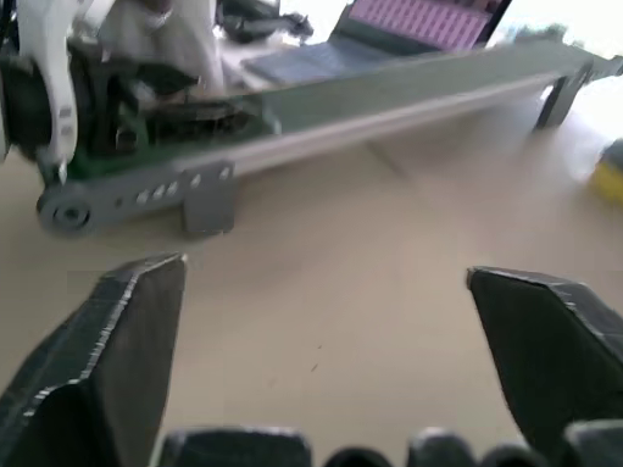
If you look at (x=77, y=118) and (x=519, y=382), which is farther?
(x=77, y=118)

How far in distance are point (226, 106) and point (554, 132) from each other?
16.22 inches

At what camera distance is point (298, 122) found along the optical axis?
388mm

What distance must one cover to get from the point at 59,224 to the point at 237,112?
0.149 metres

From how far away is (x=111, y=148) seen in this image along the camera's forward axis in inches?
11.64

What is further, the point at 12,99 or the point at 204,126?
the point at 204,126

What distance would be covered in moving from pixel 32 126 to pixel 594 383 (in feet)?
0.894

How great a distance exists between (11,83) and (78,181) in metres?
0.070

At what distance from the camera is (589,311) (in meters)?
0.070

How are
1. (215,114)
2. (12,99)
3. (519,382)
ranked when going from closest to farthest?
1. (519,382)
2. (12,99)
3. (215,114)

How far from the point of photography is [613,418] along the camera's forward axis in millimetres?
63

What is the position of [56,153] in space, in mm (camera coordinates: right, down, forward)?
(-141, -45, 263)

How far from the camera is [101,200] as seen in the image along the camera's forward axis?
29.9cm

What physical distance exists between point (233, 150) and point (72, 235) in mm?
123

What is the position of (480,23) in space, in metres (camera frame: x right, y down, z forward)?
(0.289, -0.358, 0.842)

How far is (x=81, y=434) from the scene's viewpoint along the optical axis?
60mm

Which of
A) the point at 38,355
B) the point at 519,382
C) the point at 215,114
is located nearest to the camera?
the point at 38,355

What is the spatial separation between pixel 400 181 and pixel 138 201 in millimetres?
249

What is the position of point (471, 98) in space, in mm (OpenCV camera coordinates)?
(152, -129, 468)

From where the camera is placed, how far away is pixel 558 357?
73mm

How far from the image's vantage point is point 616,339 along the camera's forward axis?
0.065 meters

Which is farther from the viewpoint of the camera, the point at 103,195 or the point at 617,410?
the point at 103,195

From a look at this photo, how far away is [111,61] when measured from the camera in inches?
10.85
